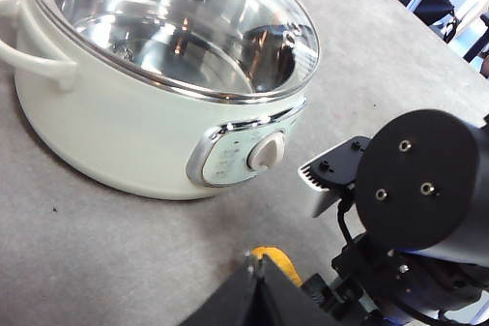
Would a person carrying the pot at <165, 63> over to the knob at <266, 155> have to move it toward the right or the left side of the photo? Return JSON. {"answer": "right"}
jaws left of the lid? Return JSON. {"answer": false}
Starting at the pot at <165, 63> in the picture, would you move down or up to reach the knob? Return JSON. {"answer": "down"}
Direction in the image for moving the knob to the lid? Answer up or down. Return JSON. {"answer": "up"}
